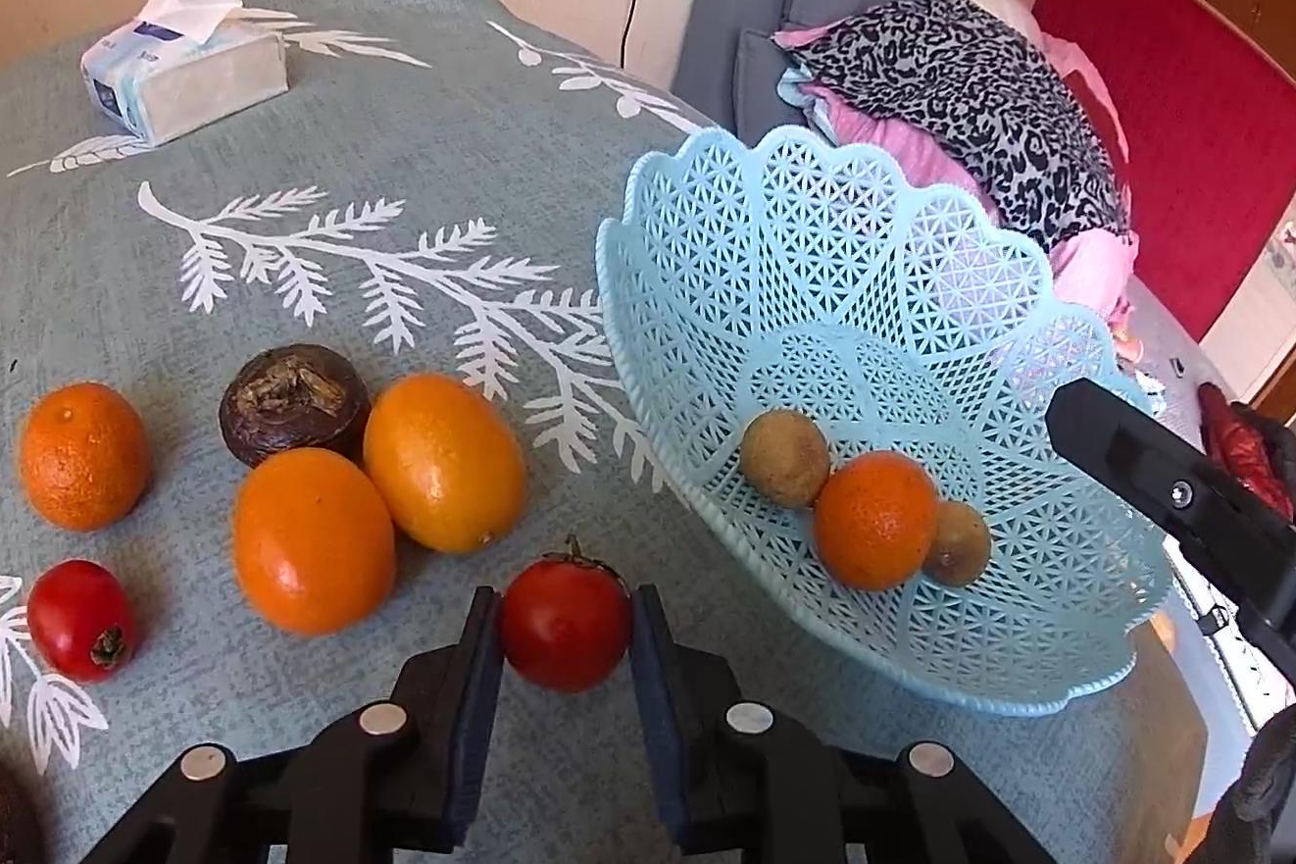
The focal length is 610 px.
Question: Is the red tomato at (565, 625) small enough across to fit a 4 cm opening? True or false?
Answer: true

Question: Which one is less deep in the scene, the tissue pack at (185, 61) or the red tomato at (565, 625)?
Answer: Between the tissue pack at (185, 61) and the red tomato at (565, 625), the one closer to the camera is the red tomato.

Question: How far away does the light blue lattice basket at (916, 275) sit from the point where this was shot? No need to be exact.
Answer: The camera sees the light blue lattice basket at (916, 275) at a depth of 22 cm.

